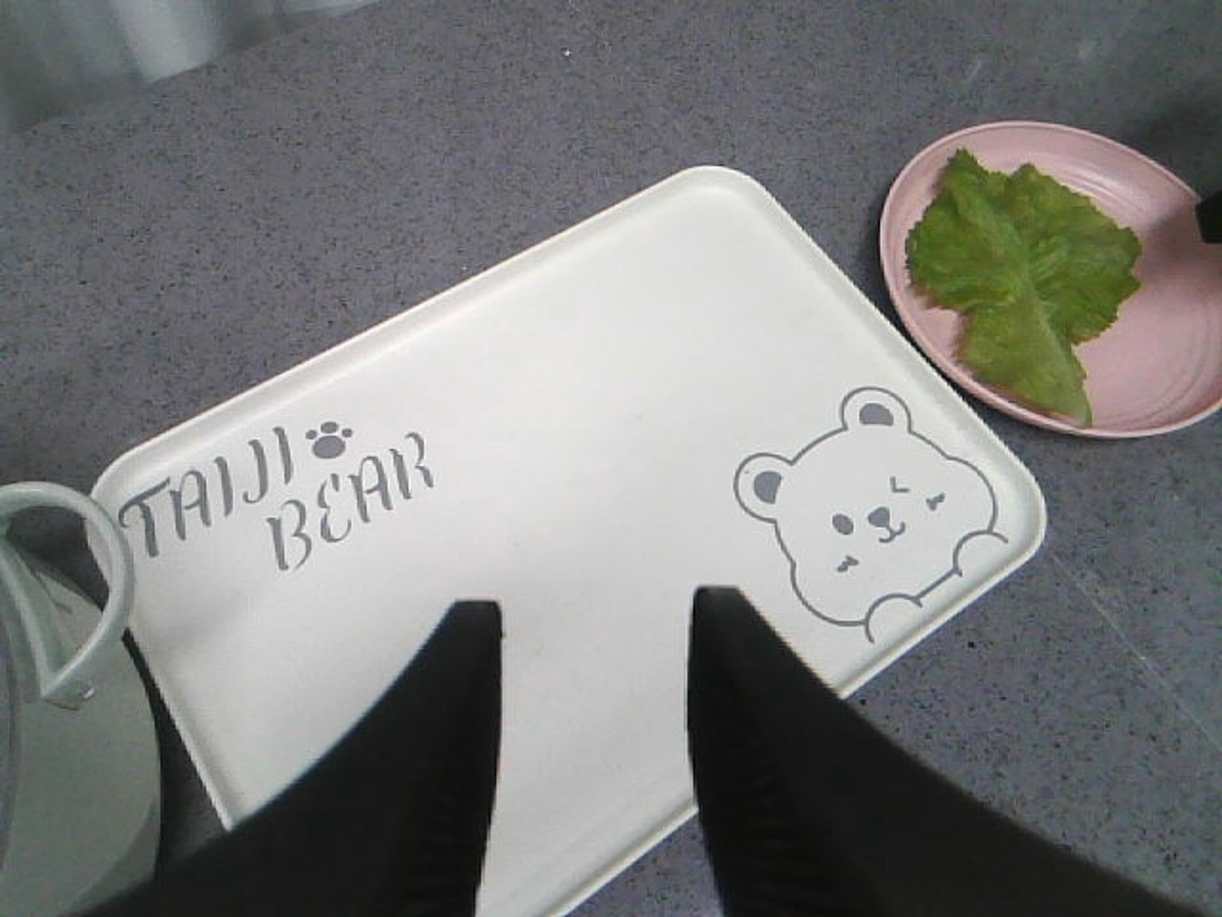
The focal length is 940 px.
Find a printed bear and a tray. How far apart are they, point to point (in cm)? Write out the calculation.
Printed bear: at (875, 514), depth: about 43.9 cm
Tray: at (663, 405), depth: about 45.6 cm
Gap in the image plane: about 11.0 cm
Depth gap = 45.6 - 43.9 = 1.7 cm
Total distance = sqrt(gap in the image plane^2 + depth gap^2) = sqrt(11.0^2 + 1.7^2) = 11.1 cm
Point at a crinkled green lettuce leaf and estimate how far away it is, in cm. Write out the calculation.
Position in the image: (1016, 249)
Edge pixels: (915, 227), (1108, 324)
Span in pixels = sqrt((1108 - 915)^2 + (324 - 227)^2) = 216 px
Actual span: about 10.9 cm
Depth = focal length * actual span / span in pixels = 940 * 10.9 / 216 = 47.4 cm
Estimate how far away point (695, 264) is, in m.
0.495
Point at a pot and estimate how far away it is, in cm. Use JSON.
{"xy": [79, 740], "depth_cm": 29.0}
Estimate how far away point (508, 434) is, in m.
0.444
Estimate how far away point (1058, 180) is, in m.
0.538
